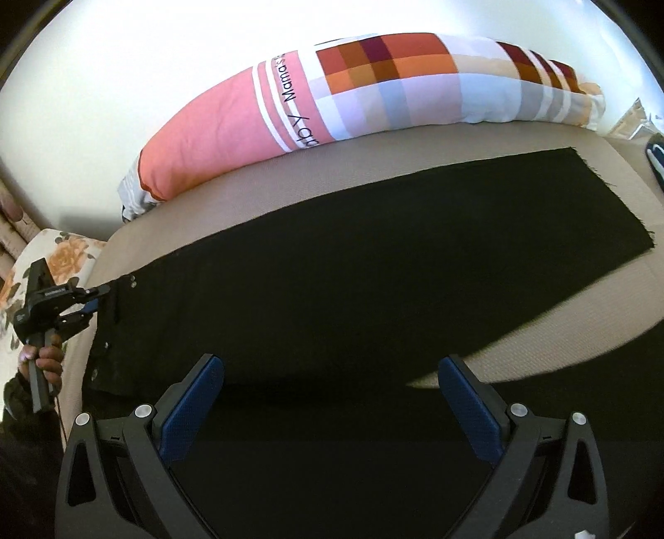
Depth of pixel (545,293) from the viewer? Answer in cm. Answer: Looks like 14.2 cm.
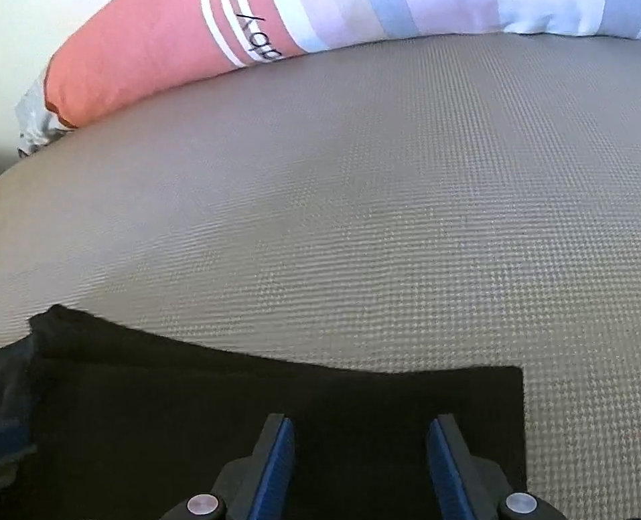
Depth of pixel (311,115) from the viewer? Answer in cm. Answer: Looks like 30.7 cm.
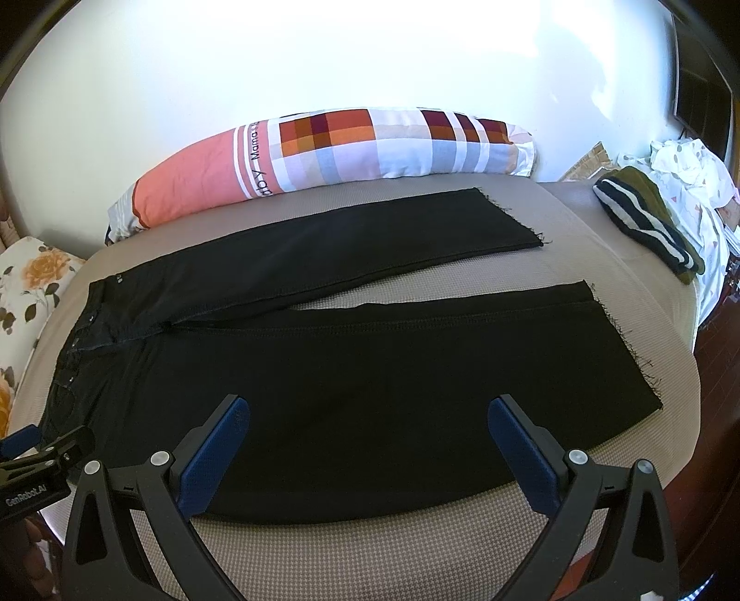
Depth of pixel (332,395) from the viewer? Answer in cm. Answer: Looks like 22.1 cm.
